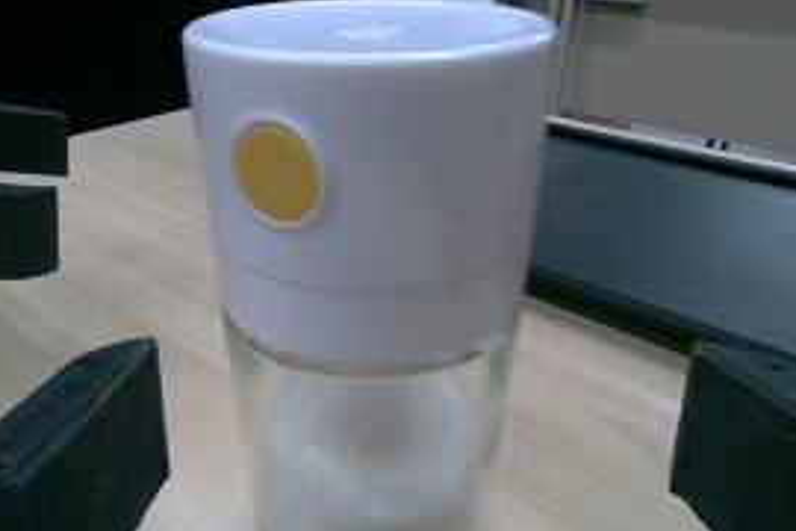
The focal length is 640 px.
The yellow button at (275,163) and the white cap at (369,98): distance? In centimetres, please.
~1.7 cm
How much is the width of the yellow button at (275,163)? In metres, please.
Just about 0.014 m.
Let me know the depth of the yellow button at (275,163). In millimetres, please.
It's roughly 91 mm from the lens.
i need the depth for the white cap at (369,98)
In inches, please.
3.3 in.
